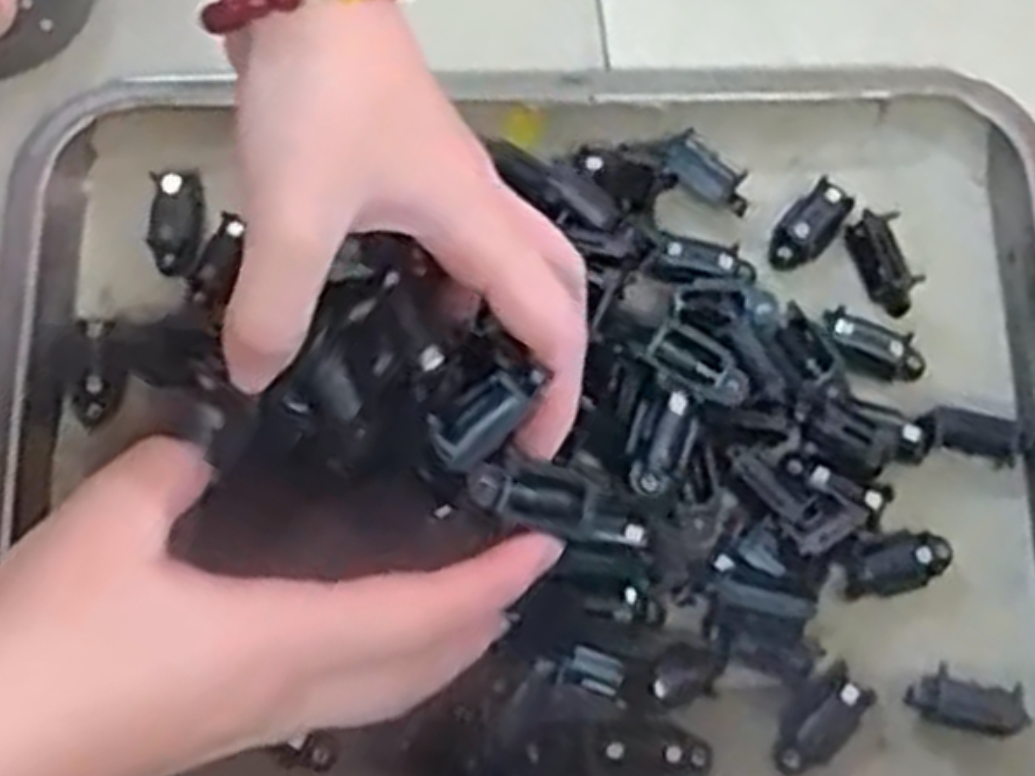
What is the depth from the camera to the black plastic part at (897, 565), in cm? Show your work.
Edge pixels: (843, 578), (953, 550)
Physical span across the line of sight ≈ 3.6 cm
Apparent span = √((953 − 843)² + (578 − 550)²) = 114 px
Focal length ≈ 1340 px
Depth = focal length × physical span ÷ apparent span = 1340 × 3.6 ÷ 114 = 42.3 cm
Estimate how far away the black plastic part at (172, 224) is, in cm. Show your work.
Edge pixels: (183, 169), (170, 277)
Physical span across the line of sight ≈ 3.6 cm
Apparent span = √((183 − 170)² + (277 − 169)²) = 109 px
Depth = focal length × physical span ÷ apparent span = 1340 × 3.6 ÷ 109 = 44.3 cm
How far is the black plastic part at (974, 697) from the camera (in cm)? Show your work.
Edge pixels: (908, 687), (1031, 721)
Physical span across the line of sight ≈ 3.9 cm
Apparent span = √((1031 − 908)² + (721 − 687)²) = 128 px
Depth = focal length × physical span ÷ apparent span = 1340 × 3.9 ÷ 128 = 40.8 cm
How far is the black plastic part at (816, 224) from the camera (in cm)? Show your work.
Edge pixels: (842, 188), (773, 267)
Physical span across the line of sight ≈ 3.6 cm
Apparent span = √((842 − 773)² + (267 − 188)²) = 105 px
Depth = focal length × physical span ÷ apparent span = 1340 × 3.6 ÷ 105 = 45.9 cm
